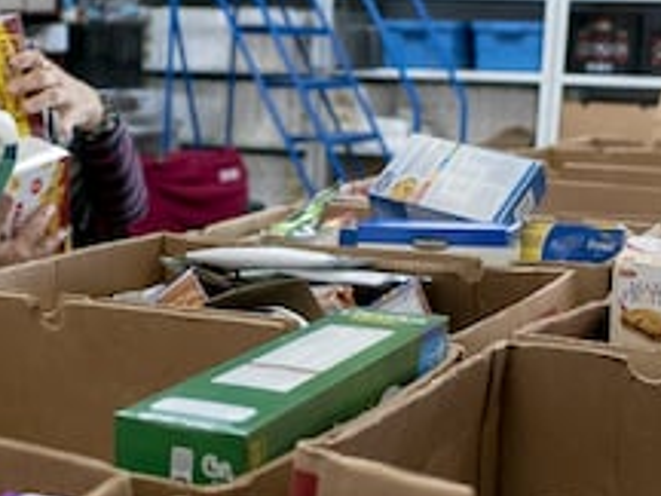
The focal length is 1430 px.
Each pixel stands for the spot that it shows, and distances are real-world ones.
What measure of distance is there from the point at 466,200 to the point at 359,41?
5.29m

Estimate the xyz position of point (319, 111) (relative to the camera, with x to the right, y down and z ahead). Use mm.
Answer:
(-56, -645, 6865)

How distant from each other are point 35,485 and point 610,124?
18.2 ft

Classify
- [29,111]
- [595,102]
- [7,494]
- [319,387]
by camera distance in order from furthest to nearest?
[595,102] → [29,111] → [319,387] → [7,494]

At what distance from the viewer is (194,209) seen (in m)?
5.45

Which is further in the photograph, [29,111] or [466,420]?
[29,111]

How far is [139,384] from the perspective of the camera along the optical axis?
4.59ft

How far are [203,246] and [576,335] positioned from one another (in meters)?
0.54

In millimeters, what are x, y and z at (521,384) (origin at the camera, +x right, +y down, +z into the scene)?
(168, 121, 1275)

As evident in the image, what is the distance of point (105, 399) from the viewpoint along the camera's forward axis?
141 centimetres

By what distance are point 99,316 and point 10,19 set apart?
1.84 ft

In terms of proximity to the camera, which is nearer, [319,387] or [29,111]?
[319,387]

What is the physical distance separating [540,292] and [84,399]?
50 centimetres

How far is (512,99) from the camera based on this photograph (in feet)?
22.3

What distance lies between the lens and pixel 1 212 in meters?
1.60

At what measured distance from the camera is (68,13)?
601 centimetres

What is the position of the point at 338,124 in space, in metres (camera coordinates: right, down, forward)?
(0.03, -0.58, 6.75)

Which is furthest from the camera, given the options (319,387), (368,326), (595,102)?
(595,102)

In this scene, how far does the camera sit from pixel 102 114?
2.06m

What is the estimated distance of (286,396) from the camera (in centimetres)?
104

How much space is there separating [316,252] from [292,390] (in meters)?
0.67

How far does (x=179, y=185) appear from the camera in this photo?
5439 mm
